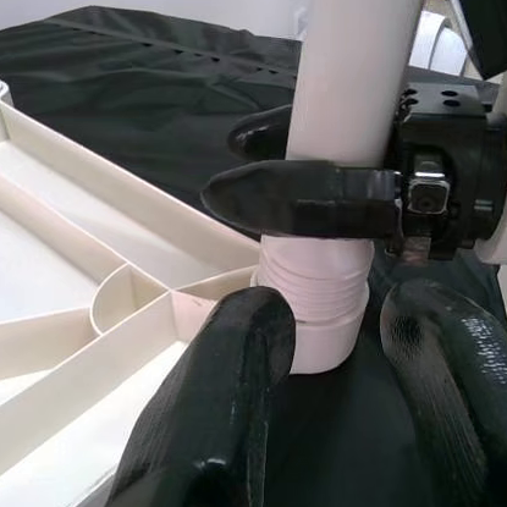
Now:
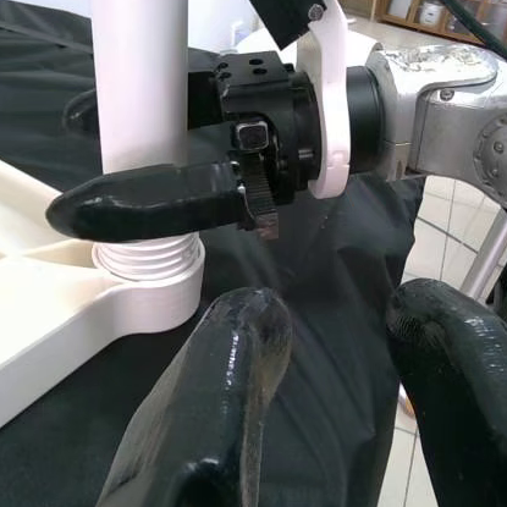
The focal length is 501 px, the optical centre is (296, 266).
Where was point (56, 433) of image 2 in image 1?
hidden
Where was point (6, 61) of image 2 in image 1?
[100, 63]
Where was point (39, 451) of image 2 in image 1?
hidden
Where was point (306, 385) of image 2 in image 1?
hidden
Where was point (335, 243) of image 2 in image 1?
hidden
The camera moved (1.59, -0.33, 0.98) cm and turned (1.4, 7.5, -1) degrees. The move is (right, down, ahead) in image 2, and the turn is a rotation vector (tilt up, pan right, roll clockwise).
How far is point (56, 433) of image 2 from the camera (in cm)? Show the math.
Same point in image 1: hidden, so can't triangulate
Depth by eye: about 20.3 cm
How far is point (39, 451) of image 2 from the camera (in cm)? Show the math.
Same point in image 1: hidden, so can't triangulate
Depth by eye: about 19.6 cm
